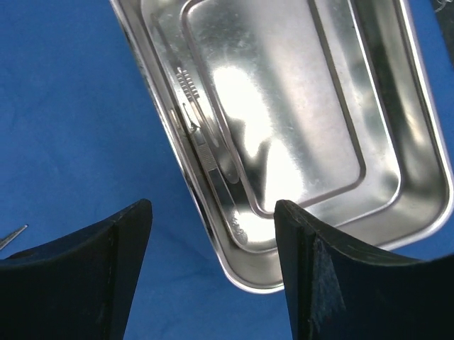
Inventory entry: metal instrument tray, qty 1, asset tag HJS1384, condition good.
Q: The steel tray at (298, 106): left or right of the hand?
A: Right, I think.
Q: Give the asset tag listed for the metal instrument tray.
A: HJS1384
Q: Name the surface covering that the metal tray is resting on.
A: A blue cloth
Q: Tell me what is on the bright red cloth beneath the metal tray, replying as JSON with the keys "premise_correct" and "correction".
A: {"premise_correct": false, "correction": "The cloth beneath the metal tray is blue, not red."}
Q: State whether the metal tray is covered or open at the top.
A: The metal tray is open at the top.
